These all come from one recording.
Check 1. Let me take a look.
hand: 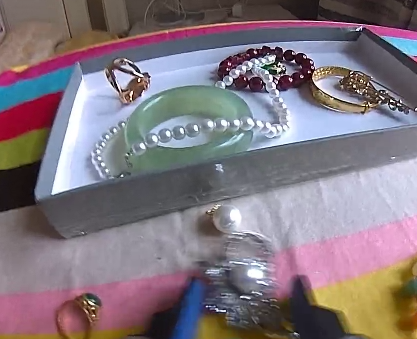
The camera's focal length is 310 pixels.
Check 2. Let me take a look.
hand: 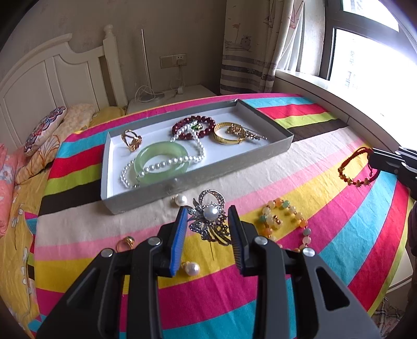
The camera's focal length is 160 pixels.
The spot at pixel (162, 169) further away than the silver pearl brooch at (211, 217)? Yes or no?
yes

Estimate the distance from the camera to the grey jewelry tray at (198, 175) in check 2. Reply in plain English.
The distance between the lens and the grey jewelry tray at (198, 175) in check 2 is 19 cm.

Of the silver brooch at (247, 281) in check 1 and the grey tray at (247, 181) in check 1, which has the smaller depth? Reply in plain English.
Of the silver brooch at (247, 281) in check 1 and the grey tray at (247, 181) in check 1, the one in front from the camera's view is the silver brooch.

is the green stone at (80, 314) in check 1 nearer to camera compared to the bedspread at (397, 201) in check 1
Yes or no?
yes

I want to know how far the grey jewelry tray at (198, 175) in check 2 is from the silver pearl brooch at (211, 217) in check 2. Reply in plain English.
The distance of the grey jewelry tray at (198, 175) in check 2 from the silver pearl brooch at (211, 217) in check 2 is about 8 cm.

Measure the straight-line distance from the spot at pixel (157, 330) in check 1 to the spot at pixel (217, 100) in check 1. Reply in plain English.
From the spot at pixel (157, 330) in check 1 to the spot at pixel (217, 100) in check 1 it is 15 cm.

